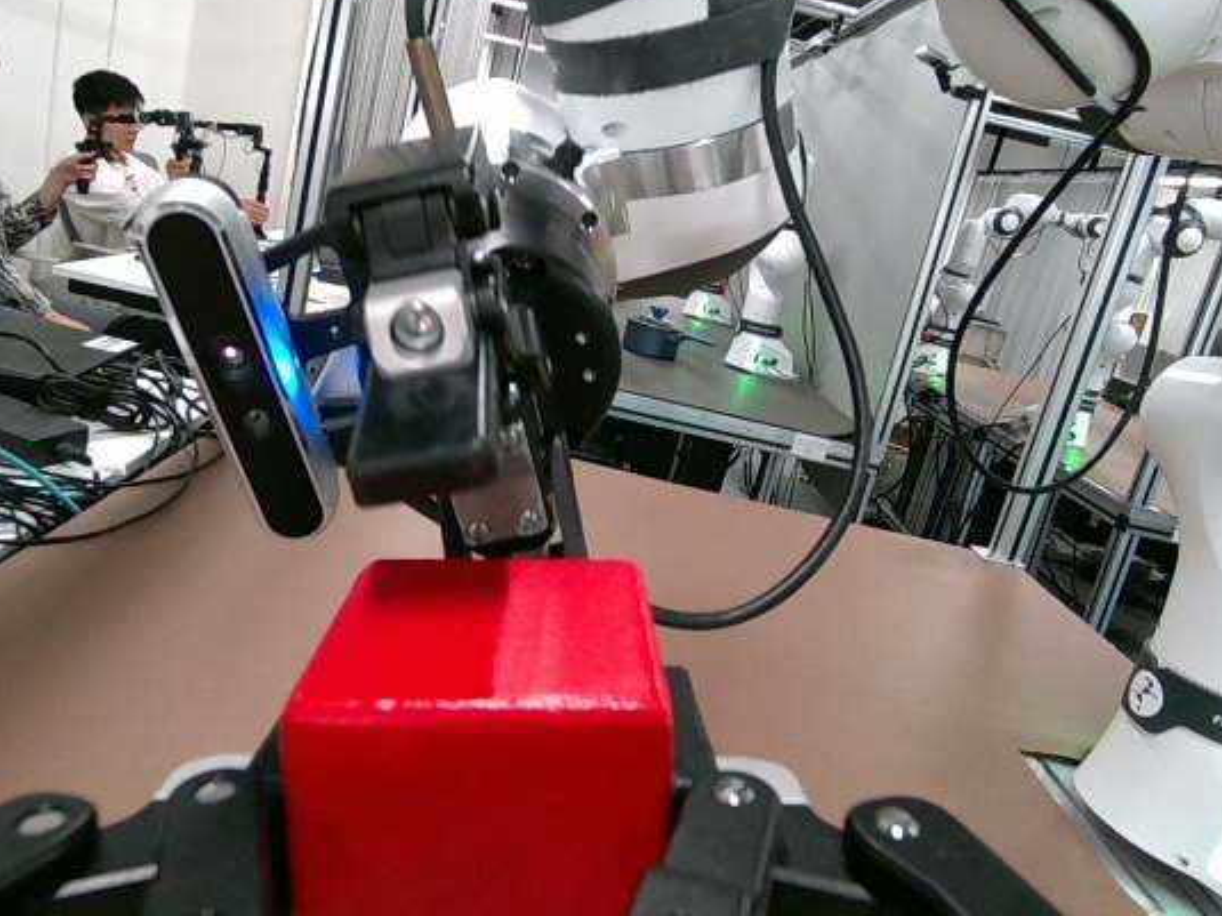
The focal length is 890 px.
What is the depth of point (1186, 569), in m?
0.729
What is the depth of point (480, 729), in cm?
11.4
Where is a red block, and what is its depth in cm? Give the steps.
Pixel: (478, 722)
Edge pixels: (282, 737), (670, 737)
Size in the image = 670 - 282 = 388 px
Actual size: about 5.0 cm
Distance from the camera = focal length * actual size / size in the image = 890 * 5.0 / 388 = 11.5 cm
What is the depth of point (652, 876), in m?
0.091
